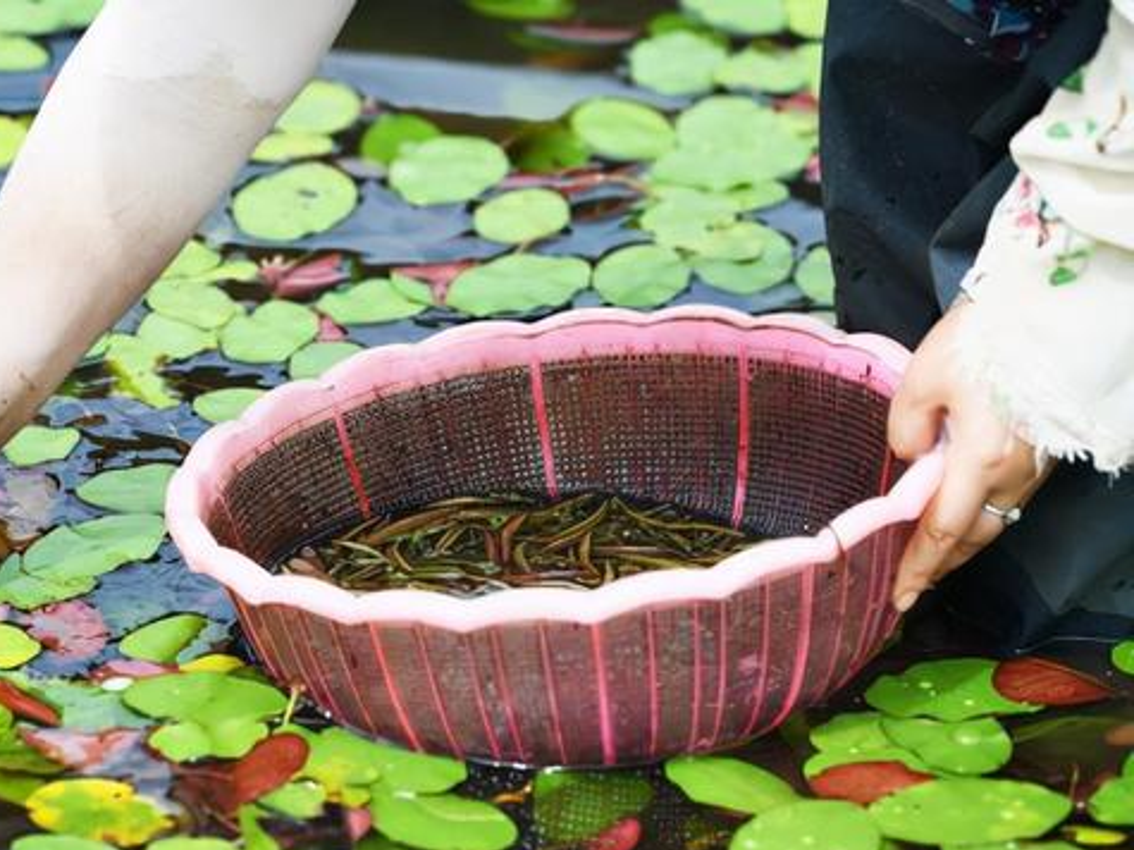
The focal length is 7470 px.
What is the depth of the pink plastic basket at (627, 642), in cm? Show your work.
Edges: (166, 493), (934, 493)
True span ≈ 35.4 cm
Span in the image = 934 − 166 = 768 px
Depth = focal length × true span ÷ span in the image = 7470 × 35.4 ÷ 768 = 344.3 cm
